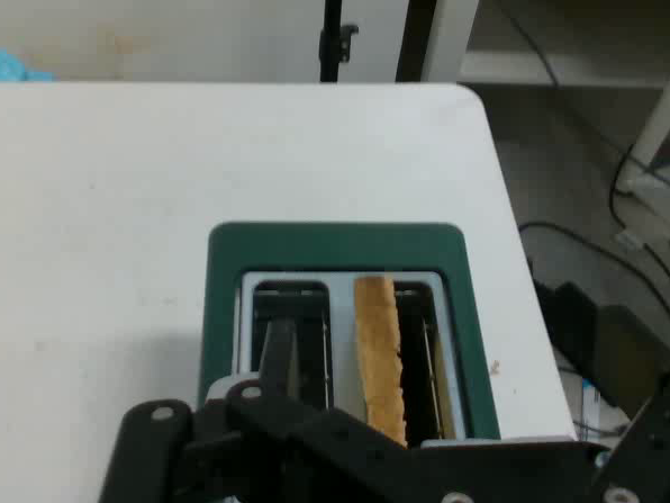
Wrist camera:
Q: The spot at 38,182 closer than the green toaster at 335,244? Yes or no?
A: no
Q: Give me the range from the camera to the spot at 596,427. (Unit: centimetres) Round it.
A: 103 centimeters
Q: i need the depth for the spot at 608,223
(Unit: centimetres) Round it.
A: 130 centimeters
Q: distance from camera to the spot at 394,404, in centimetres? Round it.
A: 23 centimeters
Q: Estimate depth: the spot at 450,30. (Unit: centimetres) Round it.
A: 119 centimeters
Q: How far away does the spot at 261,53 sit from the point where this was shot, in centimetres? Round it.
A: 114 centimeters
